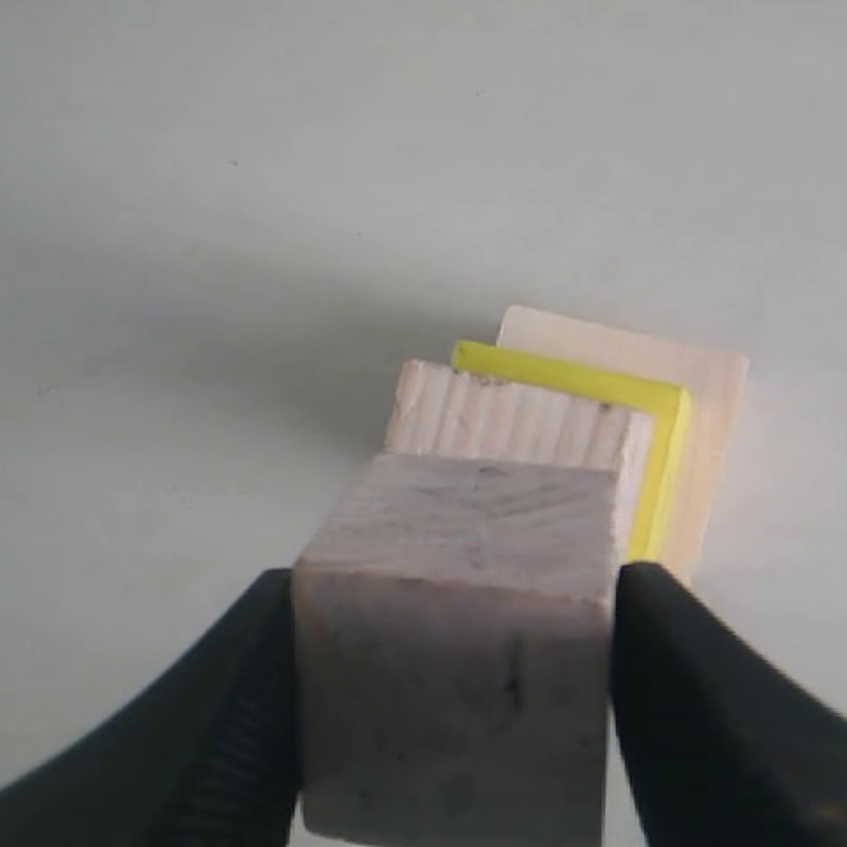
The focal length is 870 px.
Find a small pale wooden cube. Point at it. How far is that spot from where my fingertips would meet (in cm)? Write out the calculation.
Where the fingertips would meet: pixel (462, 634), depth: about 12.0 cm
Small pale wooden cube: pixel (456, 583), depth: about 9.8 cm
Forward = object depth - fingertip depth = 9.8 - 12.0 = -2.2 cm
Right of the fingertips: about -0.1 cm
Down from the fingertips: about -1.2 cm
Straight-line distance = sqrt(forward^2 + right^2 + down^2) = sqrt((-2.2)^2 + (-0.1)^2 + (-1.2)^2) = 2.5 cm
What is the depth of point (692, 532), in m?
0.266
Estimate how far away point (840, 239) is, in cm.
33.2
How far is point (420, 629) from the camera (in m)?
0.100
